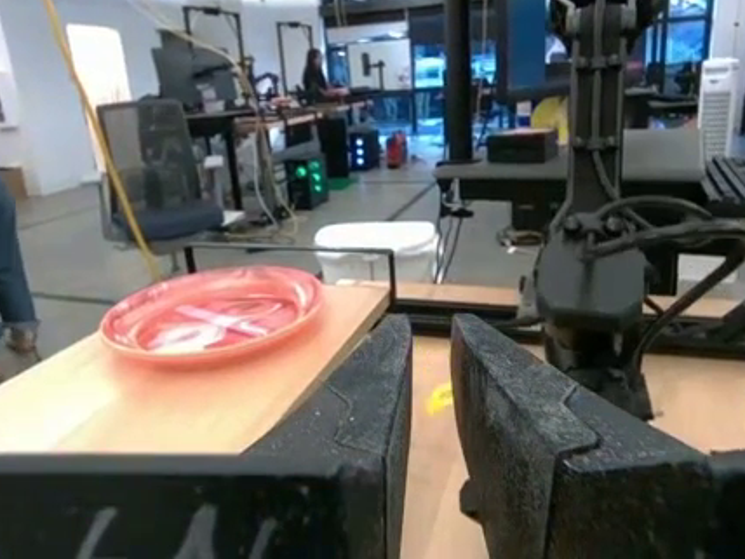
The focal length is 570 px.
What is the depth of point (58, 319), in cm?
286.9
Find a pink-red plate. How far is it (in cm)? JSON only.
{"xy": [213, 316], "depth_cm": 42.2}
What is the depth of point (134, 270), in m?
3.482
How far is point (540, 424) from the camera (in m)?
0.064
